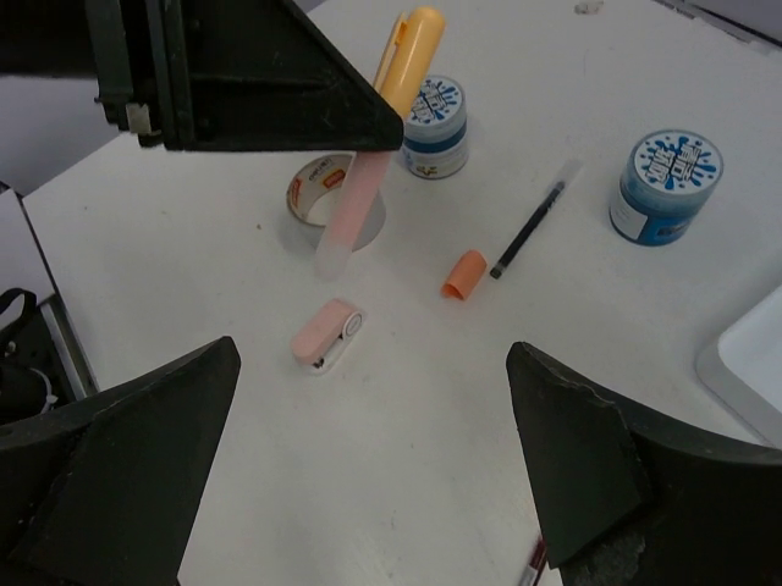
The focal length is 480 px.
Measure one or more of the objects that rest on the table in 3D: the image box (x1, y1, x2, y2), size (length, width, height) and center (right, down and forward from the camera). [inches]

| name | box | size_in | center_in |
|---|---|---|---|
| blue jar | [610, 129, 723, 247] | [2.6, 2.4, 2.7] | [8.5, -3.1, 15.0] |
| pink stapler | [291, 299, 365, 375] | [2.5, 1.1, 1.6] | [-2.0, 1.4, 15.6] |

